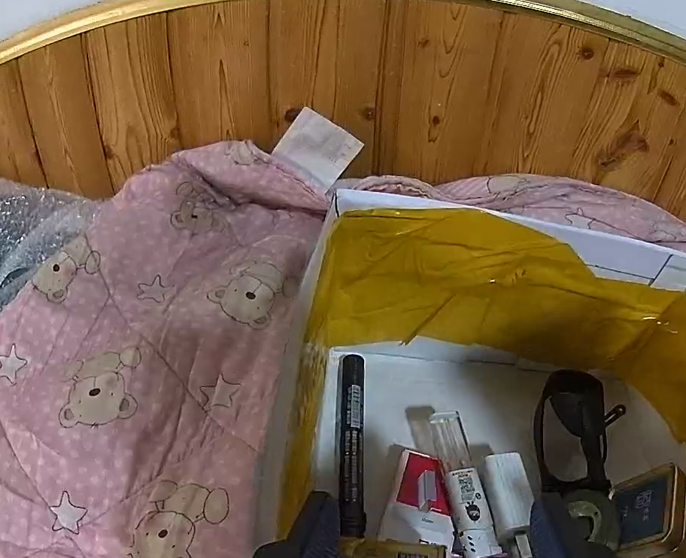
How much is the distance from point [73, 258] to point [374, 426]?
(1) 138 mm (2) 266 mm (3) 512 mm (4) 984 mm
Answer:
(2) 266 mm
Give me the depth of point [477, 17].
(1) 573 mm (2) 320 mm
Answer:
(2) 320 mm
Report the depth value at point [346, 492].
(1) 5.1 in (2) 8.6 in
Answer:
(2) 8.6 in
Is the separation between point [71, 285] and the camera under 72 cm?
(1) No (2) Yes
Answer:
(2) Yes
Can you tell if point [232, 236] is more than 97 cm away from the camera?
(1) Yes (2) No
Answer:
(2) No
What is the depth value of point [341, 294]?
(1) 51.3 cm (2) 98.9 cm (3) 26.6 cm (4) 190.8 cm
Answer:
(3) 26.6 cm
